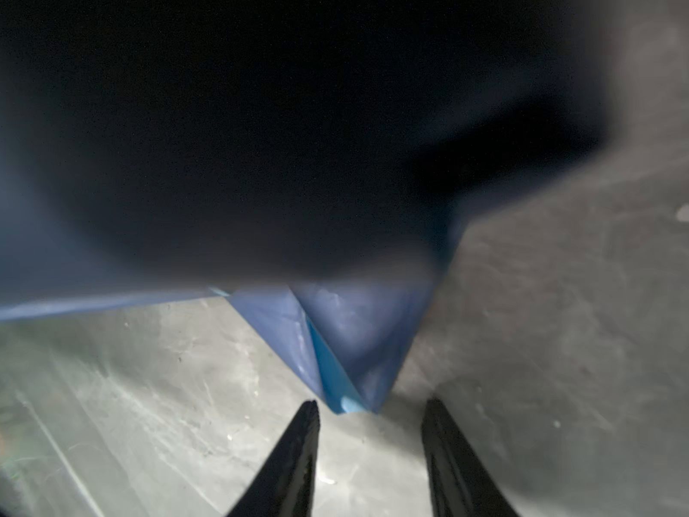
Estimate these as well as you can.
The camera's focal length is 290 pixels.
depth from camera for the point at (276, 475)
6.6 centimeters.
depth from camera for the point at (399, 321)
9.3 centimeters.
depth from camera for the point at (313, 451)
9.0 centimeters.
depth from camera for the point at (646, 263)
6.5 centimeters.
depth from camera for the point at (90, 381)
17.7 centimeters.
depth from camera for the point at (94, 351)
16.9 centimeters.
